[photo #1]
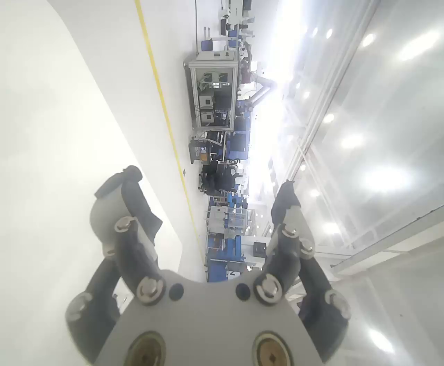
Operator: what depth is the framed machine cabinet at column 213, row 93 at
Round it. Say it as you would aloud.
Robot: Three hundred four centimetres.
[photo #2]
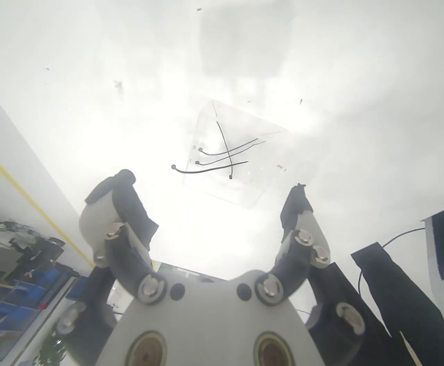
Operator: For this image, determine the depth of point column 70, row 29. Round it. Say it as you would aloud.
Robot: Fourteen centimetres.
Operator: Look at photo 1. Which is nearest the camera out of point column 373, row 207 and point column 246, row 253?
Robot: Point column 373, row 207.
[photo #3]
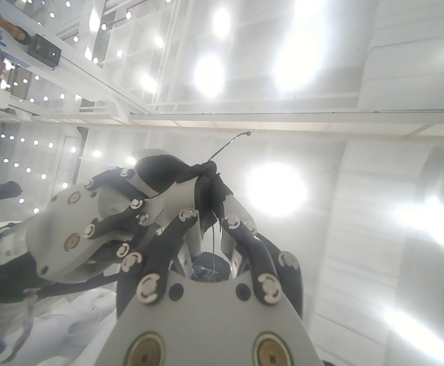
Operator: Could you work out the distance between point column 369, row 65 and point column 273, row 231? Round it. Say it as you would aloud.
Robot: Three hundred thirty-nine centimetres.
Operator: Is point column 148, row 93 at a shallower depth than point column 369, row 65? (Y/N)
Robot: N.
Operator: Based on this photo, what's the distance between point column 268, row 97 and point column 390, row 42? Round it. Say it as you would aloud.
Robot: One hundred ninety-three centimetres.
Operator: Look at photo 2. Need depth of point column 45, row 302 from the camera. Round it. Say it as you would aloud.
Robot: Three hundred seventy-seven centimetres.
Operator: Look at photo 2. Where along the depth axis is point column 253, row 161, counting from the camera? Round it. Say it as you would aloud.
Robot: Twenty centimetres.
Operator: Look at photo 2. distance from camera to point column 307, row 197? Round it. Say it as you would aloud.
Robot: Twenty-two centimetres.
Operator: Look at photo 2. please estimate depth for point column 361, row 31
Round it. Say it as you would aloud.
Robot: Eleven centimetres.
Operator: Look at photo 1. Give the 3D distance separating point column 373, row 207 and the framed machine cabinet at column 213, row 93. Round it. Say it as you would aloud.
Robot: Five hundred eighty-two centimetres.
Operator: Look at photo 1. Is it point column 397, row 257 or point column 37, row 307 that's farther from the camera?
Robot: Point column 397, row 257.
